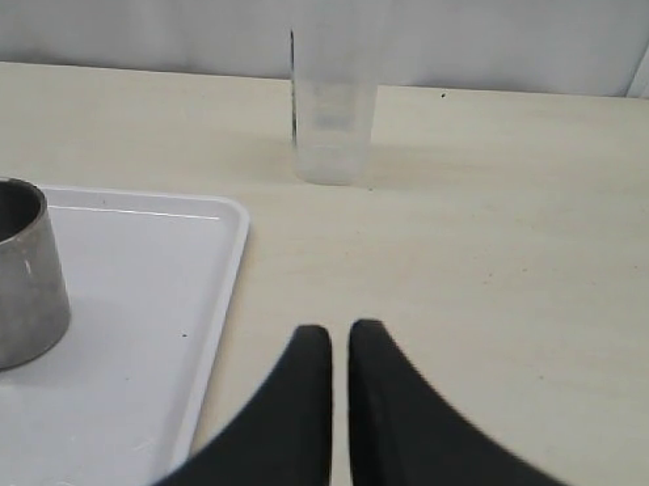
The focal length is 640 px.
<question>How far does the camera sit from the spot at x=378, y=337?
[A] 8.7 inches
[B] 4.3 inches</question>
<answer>B</answer>
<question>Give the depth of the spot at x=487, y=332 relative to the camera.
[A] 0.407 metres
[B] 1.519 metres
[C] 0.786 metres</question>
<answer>A</answer>
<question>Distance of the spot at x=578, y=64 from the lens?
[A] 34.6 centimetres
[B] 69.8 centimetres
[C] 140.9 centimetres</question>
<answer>B</answer>
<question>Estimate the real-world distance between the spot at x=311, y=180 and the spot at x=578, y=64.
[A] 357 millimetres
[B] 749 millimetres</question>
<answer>A</answer>
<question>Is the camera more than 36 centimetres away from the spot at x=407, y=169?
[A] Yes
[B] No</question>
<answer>A</answer>
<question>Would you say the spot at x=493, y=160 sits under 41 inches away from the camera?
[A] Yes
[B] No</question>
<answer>A</answer>
